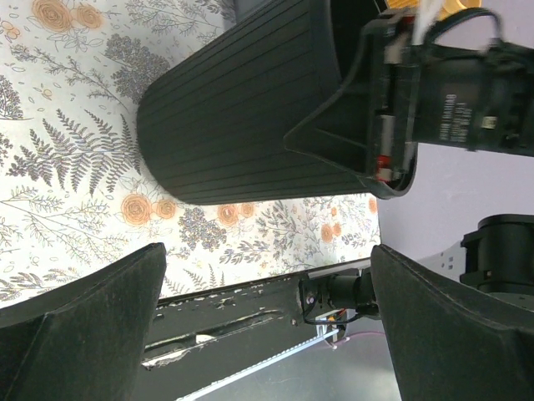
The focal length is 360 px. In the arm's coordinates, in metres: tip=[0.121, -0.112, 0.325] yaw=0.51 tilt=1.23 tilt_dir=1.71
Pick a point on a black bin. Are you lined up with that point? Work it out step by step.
Black bin: pixel (252, 109)
Where the gripper would land if lowered vertically: (49, 265)
Gap right in the picture ~ 0.086 m
Gap up in the picture ~ 0.131 m
Picture right, in the arm's axes = (cos(yaw), sin(yaw)) = (cos(0.51), sin(0.51)) = (0.873, 0.488)
Picture up, in the arm's axes = (-sin(yaw), cos(yaw)) = (-0.488, 0.873)
Move = gap right * picture right + gap up * picture up = 0.086 * (0.873, 0.488) + 0.131 * (-0.488, 0.873) = (0.011, 0.156) m
Target = tip + move = (0.121, -0.112) + (0.011, 0.156) = (0.132, 0.044) m
Distance to move = sqrt(0.011**2 + 0.156**2) = 0.156 m
Lined up (within 0.02 m)? 0.156 >= 0.02, so no
